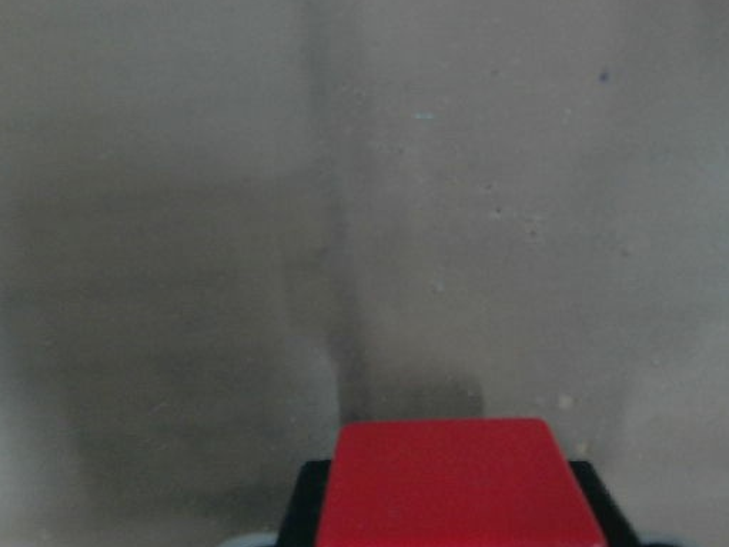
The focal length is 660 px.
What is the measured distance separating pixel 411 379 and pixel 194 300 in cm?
5.7

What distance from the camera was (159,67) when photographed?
15.0 cm

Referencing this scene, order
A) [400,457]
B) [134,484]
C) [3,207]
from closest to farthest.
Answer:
[400,457], [3,207], [134,484]

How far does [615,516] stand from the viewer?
12.5 centimetres

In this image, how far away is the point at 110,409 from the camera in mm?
174

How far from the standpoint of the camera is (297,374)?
17.0cm

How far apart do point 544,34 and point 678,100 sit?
0.035 meters

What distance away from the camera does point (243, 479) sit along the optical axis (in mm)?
179

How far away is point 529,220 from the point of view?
0.157 m

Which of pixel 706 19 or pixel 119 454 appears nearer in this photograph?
pixel 706 19

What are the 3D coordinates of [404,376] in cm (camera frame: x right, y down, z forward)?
(1.0, 2.6, 16.9)

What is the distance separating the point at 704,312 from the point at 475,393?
0.199 ft

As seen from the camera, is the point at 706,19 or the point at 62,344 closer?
the point at 706,19

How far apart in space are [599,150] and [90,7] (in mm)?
119

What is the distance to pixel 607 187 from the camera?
0.154m

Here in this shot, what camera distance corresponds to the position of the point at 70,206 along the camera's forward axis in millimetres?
160

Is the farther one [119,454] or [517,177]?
[119,454]

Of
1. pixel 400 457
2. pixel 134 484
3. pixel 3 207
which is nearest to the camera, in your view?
pixel 400 457

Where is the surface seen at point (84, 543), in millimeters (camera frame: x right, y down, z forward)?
(-76, 73, 186)

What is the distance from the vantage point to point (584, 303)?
6.37 inches

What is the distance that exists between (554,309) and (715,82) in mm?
64

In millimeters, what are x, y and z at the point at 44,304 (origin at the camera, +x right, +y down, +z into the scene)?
(-78, 8, 167)

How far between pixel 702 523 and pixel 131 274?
16.5 cm
